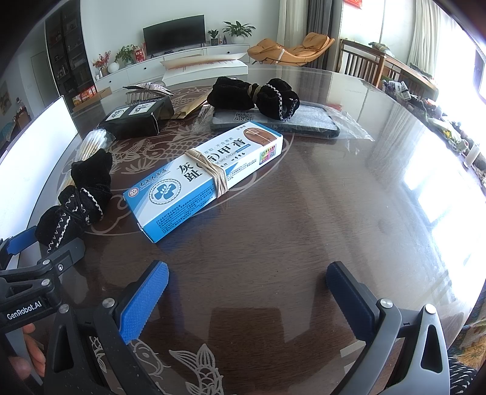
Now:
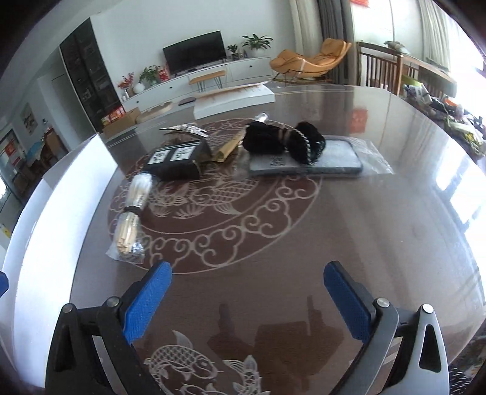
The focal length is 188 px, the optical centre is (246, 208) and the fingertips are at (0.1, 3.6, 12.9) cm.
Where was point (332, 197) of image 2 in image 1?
[304, 154]
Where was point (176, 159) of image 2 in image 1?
[134, 113]
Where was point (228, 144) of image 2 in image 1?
[192, 103]
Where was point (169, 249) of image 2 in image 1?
[112, 207]
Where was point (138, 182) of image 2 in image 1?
[91, 137]
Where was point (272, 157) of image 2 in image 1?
[239, 113]
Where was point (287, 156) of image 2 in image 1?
[255, 113]
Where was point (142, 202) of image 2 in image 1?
[91, 157]
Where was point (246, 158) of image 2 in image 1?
[209, 114]
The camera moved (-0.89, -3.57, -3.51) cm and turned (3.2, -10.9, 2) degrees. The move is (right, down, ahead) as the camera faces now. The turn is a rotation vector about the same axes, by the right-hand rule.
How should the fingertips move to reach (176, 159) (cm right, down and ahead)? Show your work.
Match in image 1: (134, 113)
Lens distortion: too large to triangulate
Depth ≈ 25.7 cm
Right of the camera ≈ -10.3 cm
Down from the camera ≈ -7.3 cm
Offset = (right, down, depth) - fingertips = (-10.3, -7.3, 25.7) - (0.1, 3.6, 12.9) = (-10.4, -10.9, 12.8) cm
Between the fingers? no
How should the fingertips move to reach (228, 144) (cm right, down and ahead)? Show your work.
Match in image 1: (192, 103)
Lens distortion: too large to triangulate
Depth ≈ 29.2 cm
Right of the camera ≈ -2.8 cm
Down from the camera ≈ -10.4 cm
Offset = (right, down, depth) - fingertips = (-2.8, -10.4, 29.2) - (0.1, 3.6, 12.9) = (-2.9, -14.0, 16.3) cm
Between the fingers? no
